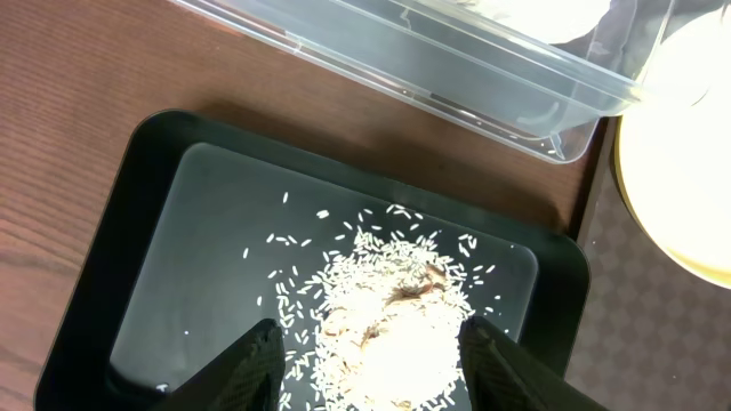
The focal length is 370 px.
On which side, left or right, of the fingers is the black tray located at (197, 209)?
Left.
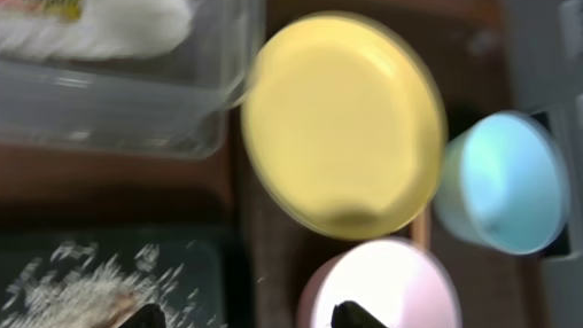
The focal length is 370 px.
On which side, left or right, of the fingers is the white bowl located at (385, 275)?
Right.
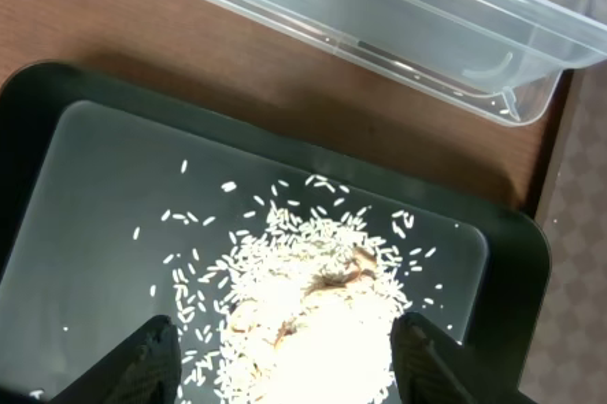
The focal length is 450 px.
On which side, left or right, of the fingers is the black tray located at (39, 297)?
Left.
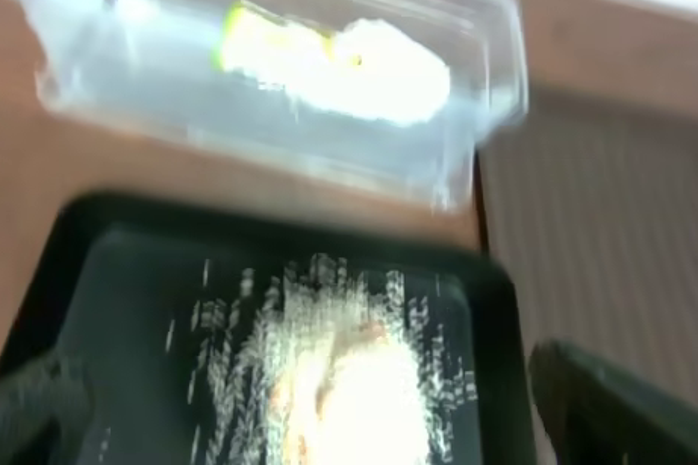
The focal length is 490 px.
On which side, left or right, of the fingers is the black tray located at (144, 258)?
Left.
